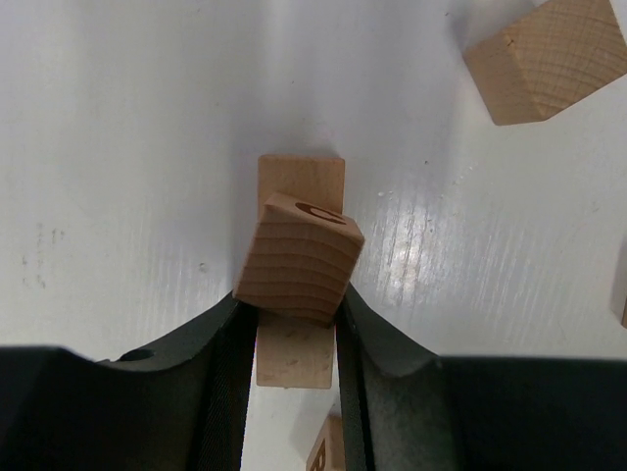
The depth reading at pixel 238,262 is 153 mm.
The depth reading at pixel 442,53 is 136 mm.
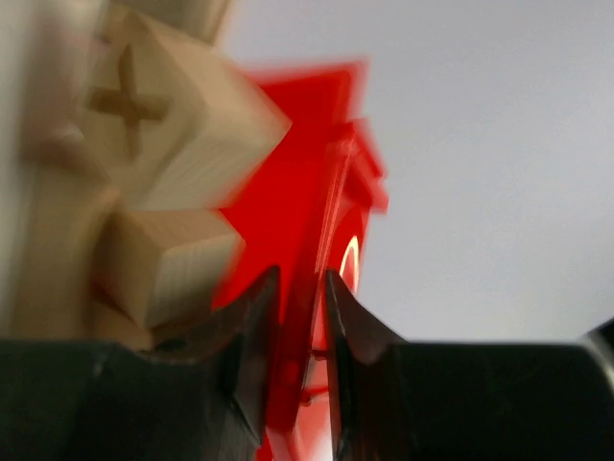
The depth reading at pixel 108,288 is 112 mm.
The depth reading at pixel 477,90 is 397 mm.
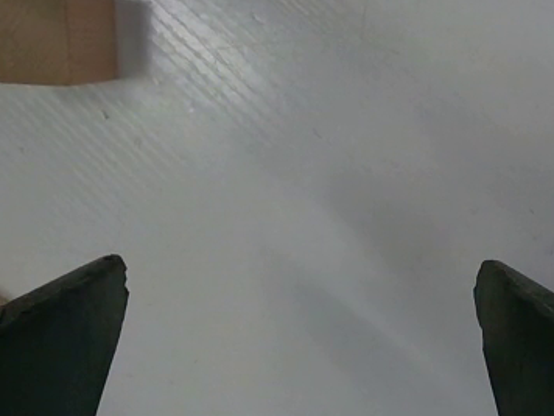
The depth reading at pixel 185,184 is 236 mm.
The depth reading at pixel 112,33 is 226 mm.
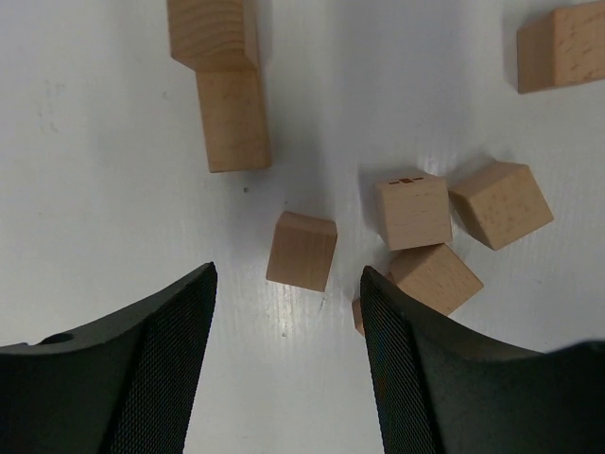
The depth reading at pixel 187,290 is 116 mm.
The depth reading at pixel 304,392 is 227 mm.
